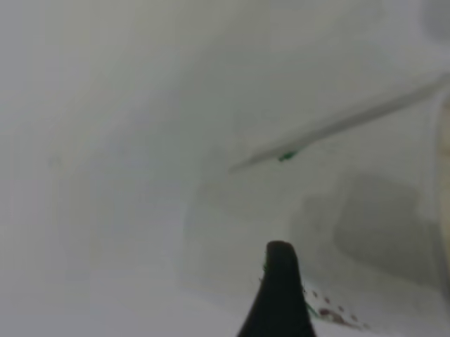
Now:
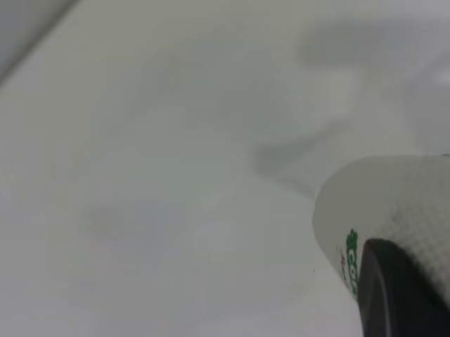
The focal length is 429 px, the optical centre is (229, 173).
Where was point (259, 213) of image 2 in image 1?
[208, 176]
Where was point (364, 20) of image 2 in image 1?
out of view
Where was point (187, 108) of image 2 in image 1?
[130, 40]
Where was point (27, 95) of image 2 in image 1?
out of view
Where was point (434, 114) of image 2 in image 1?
[428, 48]
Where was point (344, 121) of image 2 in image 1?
[303, 57]
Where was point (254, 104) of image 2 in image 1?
[199, 34]
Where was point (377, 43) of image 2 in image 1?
out of view
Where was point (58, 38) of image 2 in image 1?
out of view
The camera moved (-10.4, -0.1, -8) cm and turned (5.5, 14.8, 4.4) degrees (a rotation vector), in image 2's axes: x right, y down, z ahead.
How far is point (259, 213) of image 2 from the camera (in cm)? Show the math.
Match in image 1: (208, 176)
Lens distortion: small
Corrected for the turn = (208, 176) rotated by (-5.5, -14.8, -4.4) degrees = (94, 225)
Shift in x = 94 - 259 = -165 px
Pixels from centre = 94 - 229 = -135 px
Depth = (focal length × move right - pixels from centre × move ahead) / shift = (429 × (-10.4) - (-135) × (-8)) / (-165) = (-4461.6 - 1080) / (-165) = -5541.6 / (-165) = 33.6 cm
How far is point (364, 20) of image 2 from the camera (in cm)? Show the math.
Match in image 1: out of view, so can't triangulate
Depth ≈ 28.7 cm
